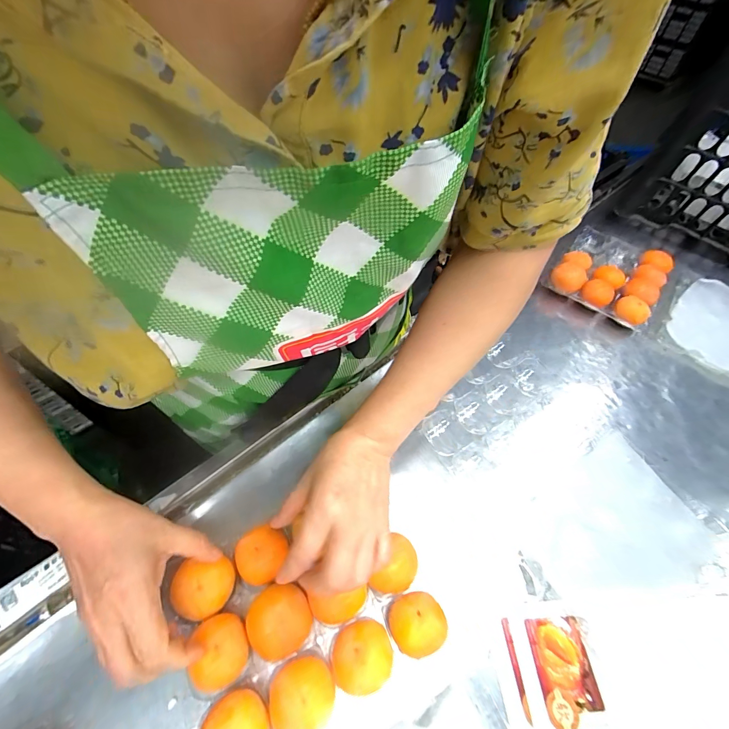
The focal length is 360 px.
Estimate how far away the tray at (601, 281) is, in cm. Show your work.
Opposite edges: (558, 258), (655, 306)
Real size ≈ 18.9 cm
Apparent size = √((655 - 558)² + (306 - 258)²) = 108 px
Depth = focal length · real size / apparent size = 360 · 18.9 / 108 = 63.0 cm
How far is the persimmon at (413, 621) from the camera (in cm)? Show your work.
Opposite edges: (417, 591), (417, 659)
Real size ≈ 5.9 cm
Apparent size = 659 - 591 = 68 px
Depth = focal length · real size / apparent size = 360 · 5.9 / 68 = 31.2 cm
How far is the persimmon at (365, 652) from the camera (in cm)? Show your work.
Opposite edges: (361, 618), (361, 696)
Real size ≈ 6.6 cm
Apparent size = 696 - 618 = 78 px
Depth = focal length · real size / apparent size = 360 · 6.6 / 78 = 30.5 cm
